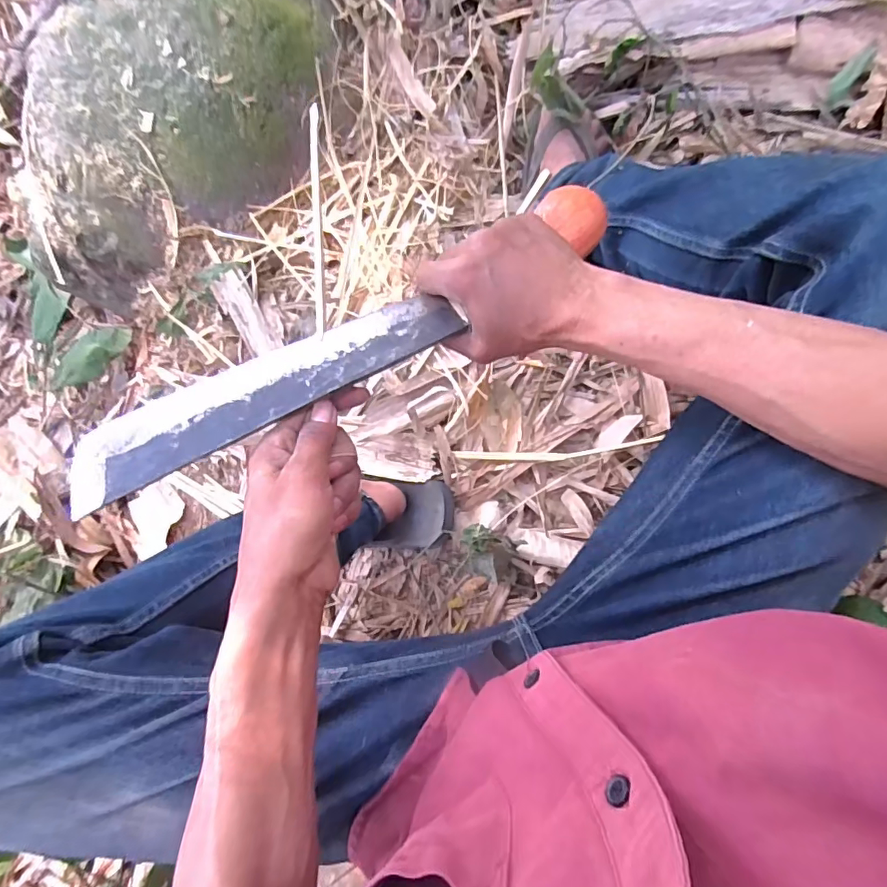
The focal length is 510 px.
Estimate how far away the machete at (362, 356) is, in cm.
33.0
